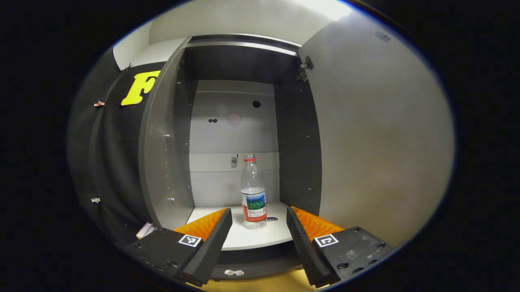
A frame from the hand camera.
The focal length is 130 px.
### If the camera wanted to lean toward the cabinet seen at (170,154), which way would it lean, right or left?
left

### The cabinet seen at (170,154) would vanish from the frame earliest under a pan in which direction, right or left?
right

